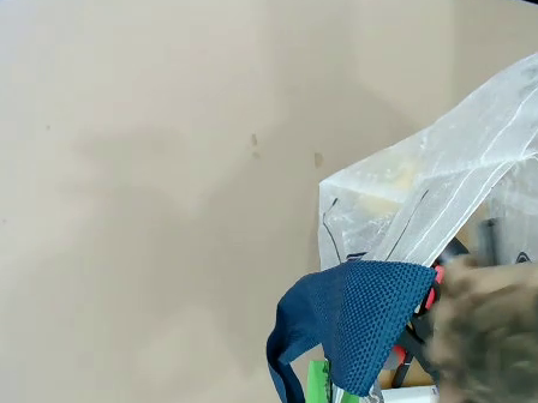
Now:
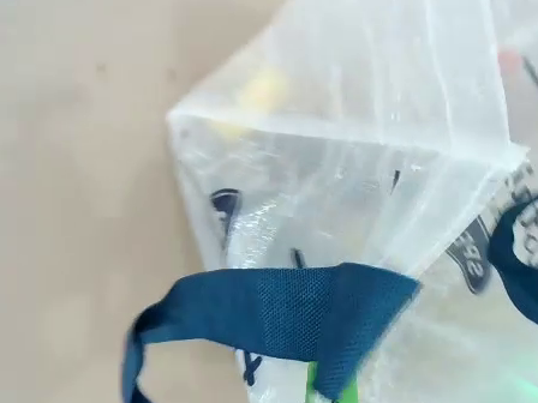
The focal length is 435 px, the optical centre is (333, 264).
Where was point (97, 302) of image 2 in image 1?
[215, 348]
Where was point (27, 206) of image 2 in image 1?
[162, 249]
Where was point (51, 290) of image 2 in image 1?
[172, 329]
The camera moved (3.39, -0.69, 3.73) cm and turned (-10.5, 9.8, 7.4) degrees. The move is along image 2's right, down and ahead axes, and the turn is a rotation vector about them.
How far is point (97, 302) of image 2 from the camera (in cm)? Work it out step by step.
Match in image 1: (215, 348)
Lens distortion: too large to triangulate
Depth ~ 33.4 cm
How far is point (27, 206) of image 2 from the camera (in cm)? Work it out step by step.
Match in image 1: (162, 249)
Lens distortion: too large to triangulate
Depth ~ 29.1 cm
